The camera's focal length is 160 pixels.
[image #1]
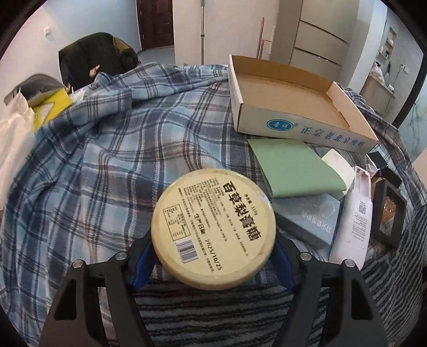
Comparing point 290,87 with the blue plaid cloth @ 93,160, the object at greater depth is point 290,87.
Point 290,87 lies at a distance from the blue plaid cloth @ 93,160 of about 13.8 inches.
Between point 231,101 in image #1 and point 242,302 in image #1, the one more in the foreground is point 242,302 in image #1.
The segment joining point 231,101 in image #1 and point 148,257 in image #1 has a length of 8.9 inches.
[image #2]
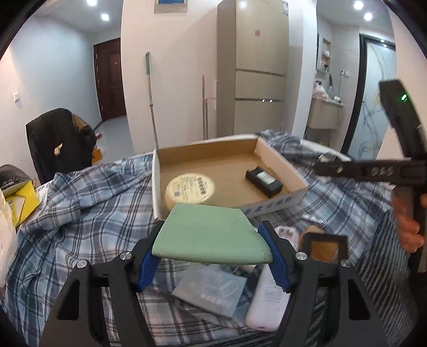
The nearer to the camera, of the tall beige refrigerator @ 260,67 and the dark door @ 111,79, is the tall beige refrigerator.
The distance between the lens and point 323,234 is 6.6 inches.
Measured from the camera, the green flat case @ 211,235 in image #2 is 4.0 inches away.
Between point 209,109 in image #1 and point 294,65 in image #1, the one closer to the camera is point 209,109 in image #1.
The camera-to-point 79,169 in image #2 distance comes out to 40.5 inches.
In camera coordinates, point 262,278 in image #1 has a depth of 4.1 inches.
